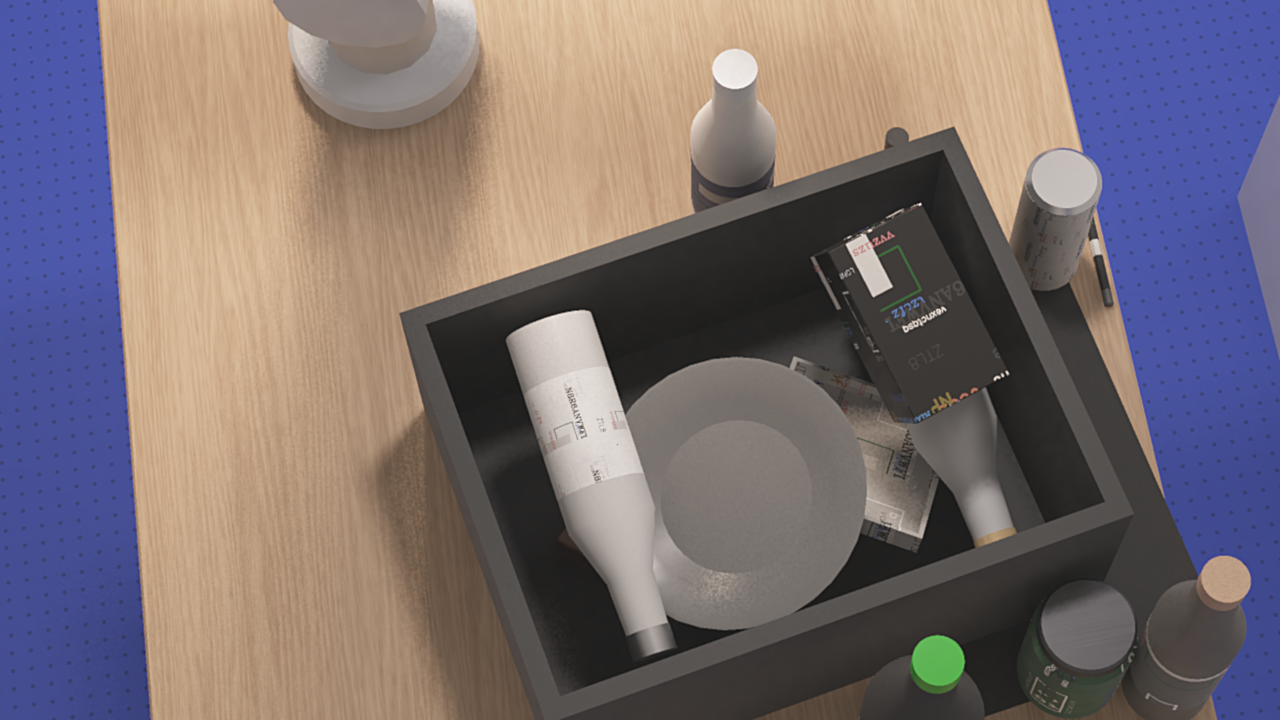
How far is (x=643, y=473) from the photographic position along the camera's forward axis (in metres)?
1.755

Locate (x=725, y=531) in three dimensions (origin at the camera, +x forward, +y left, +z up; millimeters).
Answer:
(1778, -57, -115)

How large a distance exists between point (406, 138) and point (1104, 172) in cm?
112.9

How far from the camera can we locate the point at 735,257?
6.050 ft

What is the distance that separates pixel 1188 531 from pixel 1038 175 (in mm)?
1001

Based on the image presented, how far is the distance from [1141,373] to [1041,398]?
1.074 meters

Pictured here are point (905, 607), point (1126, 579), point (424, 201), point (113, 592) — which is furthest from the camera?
point (113, 592)

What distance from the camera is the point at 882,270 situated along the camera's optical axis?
171.5 cm

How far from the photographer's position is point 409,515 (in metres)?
1.893

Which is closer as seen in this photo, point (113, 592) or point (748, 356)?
point (748, 356)

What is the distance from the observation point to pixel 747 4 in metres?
2.051

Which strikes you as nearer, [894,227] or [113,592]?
[894,227]

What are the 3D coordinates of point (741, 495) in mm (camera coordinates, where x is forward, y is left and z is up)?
(1781, -68, -91)

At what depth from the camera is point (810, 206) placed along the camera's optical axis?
181.2cm

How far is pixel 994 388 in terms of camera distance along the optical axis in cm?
188.8

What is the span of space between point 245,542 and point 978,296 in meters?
0.548

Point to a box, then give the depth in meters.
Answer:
(909, 316), 1.717 meters

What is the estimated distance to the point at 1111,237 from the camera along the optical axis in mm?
2876
